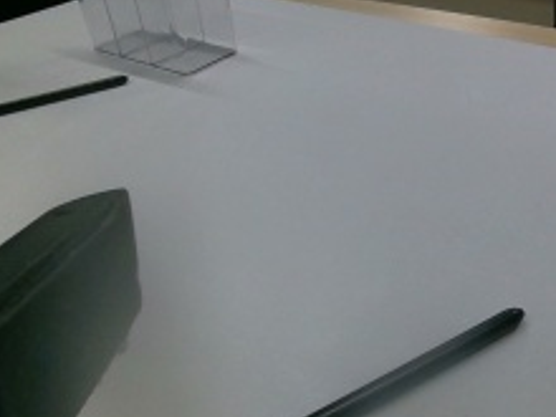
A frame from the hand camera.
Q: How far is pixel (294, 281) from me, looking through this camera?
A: Somewhere near 24.5 cm.
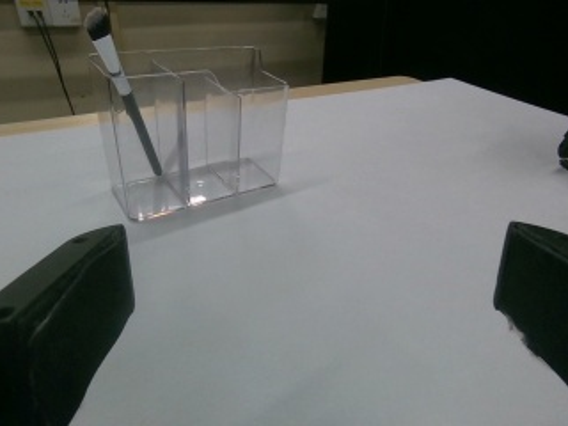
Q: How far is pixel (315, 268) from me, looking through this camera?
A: Somewhere near 24.8 cm.
